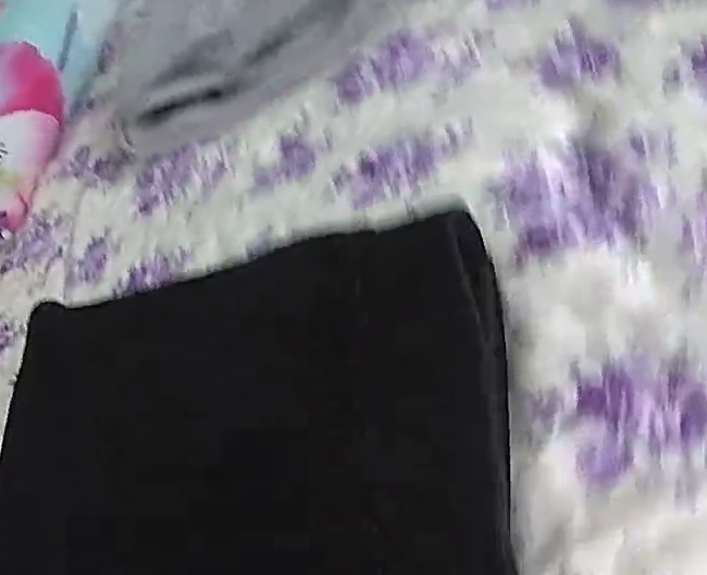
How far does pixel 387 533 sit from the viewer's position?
0.191 m

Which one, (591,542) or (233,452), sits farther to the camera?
(233,452)

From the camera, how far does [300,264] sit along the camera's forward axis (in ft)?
0.901

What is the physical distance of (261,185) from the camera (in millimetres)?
360

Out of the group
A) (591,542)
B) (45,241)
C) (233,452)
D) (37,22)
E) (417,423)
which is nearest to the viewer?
(591,542)

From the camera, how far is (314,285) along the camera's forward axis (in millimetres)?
260

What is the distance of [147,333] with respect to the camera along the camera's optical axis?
31.4 cm

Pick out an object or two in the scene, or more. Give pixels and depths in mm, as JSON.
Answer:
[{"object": "black pants", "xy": [252, 490], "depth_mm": 227}]

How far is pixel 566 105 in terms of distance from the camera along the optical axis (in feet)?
0.905

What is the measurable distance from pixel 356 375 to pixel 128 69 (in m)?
0.314

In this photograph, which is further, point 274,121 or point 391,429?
point 274,121

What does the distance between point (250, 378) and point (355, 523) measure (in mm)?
81

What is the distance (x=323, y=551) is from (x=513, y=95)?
215mm

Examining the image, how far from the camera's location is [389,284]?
22.8cm

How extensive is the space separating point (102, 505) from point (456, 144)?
221mm

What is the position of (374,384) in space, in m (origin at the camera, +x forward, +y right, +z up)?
(0.217, 0.007, -0.032)

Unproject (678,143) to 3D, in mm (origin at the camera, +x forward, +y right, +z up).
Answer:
(233, 123, 59)

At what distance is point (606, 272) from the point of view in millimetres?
216
